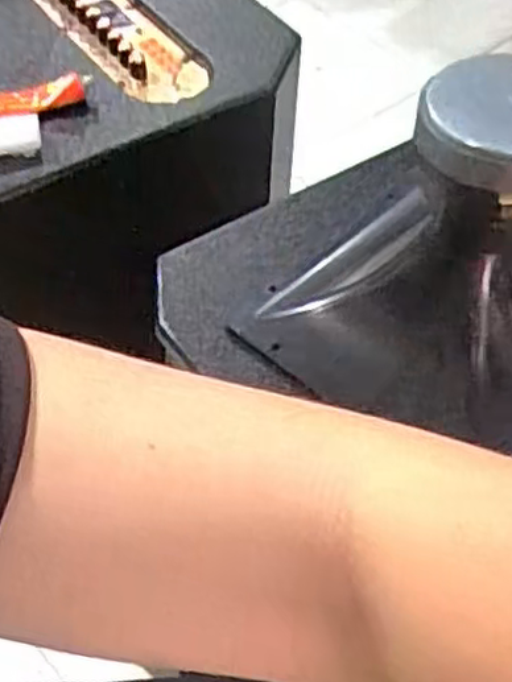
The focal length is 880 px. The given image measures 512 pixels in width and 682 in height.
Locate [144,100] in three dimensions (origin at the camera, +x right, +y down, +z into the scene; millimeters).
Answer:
(-86, -182, 681)

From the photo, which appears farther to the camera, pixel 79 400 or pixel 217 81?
pixel 217 81

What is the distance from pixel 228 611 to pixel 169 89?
0.55m

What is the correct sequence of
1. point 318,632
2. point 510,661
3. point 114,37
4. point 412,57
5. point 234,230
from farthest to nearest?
point 412,57 → point 114,37 → point 234,230 → point 318,632 → point 510,661

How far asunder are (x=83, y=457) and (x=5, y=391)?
0.03m

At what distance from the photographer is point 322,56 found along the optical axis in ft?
5.69

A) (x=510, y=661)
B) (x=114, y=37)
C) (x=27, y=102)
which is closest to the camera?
(x=510, y=661)

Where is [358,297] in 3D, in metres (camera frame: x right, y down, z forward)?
(0.056, -0.024, 0.504)

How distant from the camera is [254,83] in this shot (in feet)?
2.17

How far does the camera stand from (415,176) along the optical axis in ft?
1.95

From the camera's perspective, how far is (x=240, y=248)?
571 millimetres

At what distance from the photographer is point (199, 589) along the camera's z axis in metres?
0.21

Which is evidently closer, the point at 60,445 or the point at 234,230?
the point at 60,445

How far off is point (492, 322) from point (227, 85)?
308mm

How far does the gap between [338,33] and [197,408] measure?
167.8 cm

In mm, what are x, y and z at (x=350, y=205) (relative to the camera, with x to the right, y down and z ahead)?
(60, -87, 587)

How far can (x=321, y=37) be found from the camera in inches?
70.05

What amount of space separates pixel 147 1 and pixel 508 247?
0.44m

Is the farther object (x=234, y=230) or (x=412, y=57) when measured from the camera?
(x=412, y=57)

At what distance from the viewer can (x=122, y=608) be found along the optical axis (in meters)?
0.21

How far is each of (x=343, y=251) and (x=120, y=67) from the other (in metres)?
0.27

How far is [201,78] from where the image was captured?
0.70 metres

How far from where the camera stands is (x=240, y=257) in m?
0.57
